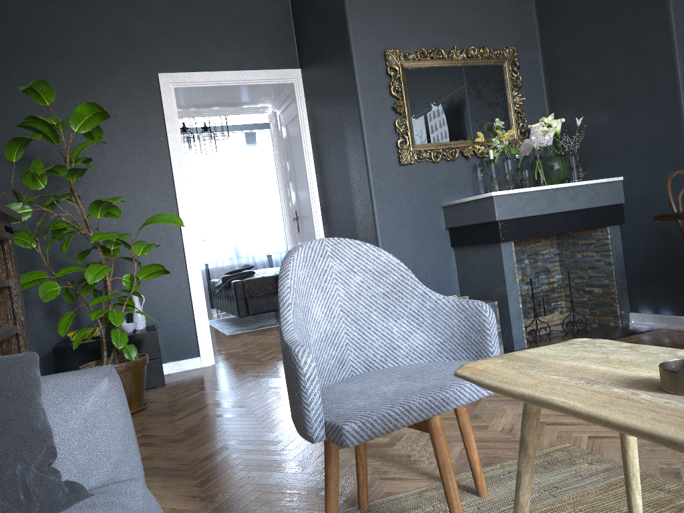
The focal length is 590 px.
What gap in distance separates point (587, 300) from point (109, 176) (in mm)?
3574

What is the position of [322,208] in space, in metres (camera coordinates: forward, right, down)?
(4.88, -0.16, -0.48)

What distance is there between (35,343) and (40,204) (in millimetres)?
1001

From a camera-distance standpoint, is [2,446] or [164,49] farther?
[164,49]

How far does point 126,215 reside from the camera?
14.6ft

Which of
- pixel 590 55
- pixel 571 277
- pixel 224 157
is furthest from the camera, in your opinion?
pixel 224 157

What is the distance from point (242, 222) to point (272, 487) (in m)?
7.51

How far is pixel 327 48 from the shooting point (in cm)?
426

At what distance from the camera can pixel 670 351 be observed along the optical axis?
0.93 m

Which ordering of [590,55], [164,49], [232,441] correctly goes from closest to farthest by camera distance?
[232,441]
[590,55]
[164,49]

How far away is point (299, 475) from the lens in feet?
6.83

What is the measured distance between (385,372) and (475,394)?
27 cm

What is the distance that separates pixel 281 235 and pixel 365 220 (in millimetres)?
5588

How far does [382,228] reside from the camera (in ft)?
12.9

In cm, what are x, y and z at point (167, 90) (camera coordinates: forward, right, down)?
(453, -134, -134)

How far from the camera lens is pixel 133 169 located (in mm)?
4478

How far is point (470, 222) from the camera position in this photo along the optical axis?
3.78m

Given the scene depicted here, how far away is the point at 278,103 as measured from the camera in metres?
5.54

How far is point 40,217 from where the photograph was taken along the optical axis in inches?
168

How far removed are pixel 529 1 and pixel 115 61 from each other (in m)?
3.10

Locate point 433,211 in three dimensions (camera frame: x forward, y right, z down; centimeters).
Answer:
(405, 63, -37)

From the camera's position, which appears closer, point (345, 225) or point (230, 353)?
point (345, 225)

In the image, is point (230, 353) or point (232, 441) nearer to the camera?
point (232, 441)
